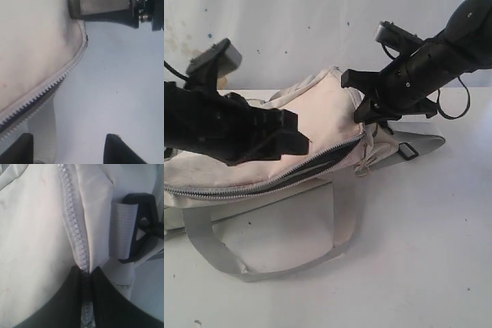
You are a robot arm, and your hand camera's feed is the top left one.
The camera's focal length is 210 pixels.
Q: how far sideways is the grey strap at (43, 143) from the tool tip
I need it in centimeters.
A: Roughly 3.6 cm left for the grey strap at (43, 143).
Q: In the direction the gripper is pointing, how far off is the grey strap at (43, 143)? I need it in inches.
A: 6.0 in more.
